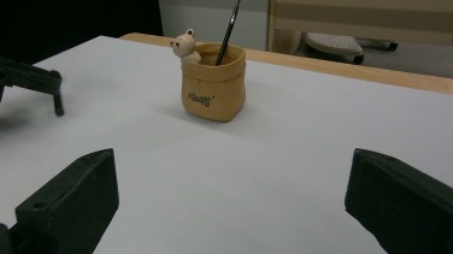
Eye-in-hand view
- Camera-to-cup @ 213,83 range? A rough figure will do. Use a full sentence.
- The distance between the lens and the cup @ 213,83 is 30 centimeters.
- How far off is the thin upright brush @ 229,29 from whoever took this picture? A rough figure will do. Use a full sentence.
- The depth of the thin upright brush @ 229,29 is 32 centimeters.
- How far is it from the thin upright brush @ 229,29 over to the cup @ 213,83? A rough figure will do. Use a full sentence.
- From the thin upright brush @ 229,29 to the cup @ 213,83 it is 8 centimeters.
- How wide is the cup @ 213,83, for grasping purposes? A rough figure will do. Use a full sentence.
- The breadth of the cup @ 213,83 is about 7 centimeters.
